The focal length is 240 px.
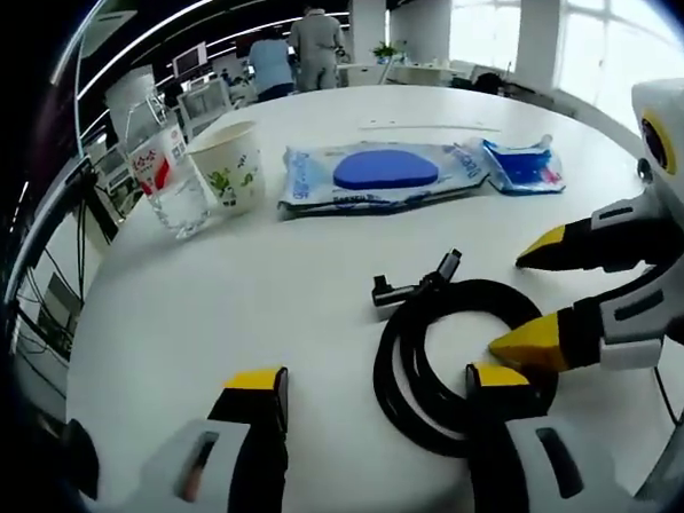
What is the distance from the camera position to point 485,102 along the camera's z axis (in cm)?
60.3

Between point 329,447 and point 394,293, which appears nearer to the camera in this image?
point 329,447

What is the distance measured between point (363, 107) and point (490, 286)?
523mm

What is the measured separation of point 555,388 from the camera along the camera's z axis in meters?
0.08

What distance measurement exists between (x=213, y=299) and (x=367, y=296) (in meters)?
0.12

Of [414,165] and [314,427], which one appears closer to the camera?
[314,427]

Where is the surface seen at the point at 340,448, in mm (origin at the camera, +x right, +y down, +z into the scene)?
(-4, 95, 94)

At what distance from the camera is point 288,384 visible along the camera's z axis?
0.385 ft

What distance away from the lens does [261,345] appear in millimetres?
139

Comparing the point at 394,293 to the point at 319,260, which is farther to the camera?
the point at 319,260

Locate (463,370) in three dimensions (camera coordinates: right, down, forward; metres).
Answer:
(0.066, 0.063, 0.112)

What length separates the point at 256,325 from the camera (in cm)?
14.8

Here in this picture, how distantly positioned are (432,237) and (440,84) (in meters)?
3.26

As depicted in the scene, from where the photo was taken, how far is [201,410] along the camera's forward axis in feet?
0.36

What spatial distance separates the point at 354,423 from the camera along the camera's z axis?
0.336 ft

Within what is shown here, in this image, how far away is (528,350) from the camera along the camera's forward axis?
0.285 feet

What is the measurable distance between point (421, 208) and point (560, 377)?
0.590 feet

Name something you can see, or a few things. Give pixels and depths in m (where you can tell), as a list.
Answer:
- coiled black cable (455, 362)
- white table (266, 293): 0.165 m
